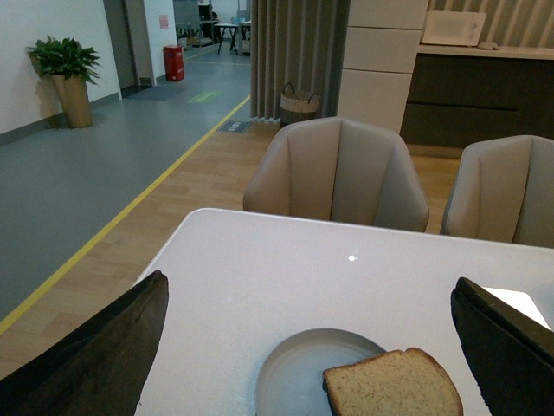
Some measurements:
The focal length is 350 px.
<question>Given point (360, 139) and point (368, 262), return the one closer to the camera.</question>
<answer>point (368, 262)</answer>
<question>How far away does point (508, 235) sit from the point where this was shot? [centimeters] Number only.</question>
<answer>88.3</answer>
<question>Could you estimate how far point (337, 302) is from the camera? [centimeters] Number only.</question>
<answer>59.4</answer>
